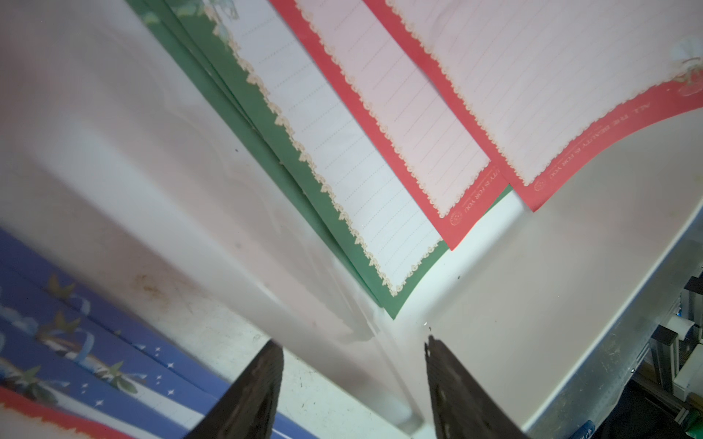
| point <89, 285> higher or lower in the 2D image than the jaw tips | higher |
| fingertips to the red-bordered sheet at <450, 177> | 11.0 cm |
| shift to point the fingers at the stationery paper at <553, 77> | right by 12.6 cm and up by 9.1 cm |
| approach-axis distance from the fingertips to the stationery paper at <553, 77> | 11.2 cm |
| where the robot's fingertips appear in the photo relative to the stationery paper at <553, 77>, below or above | below |
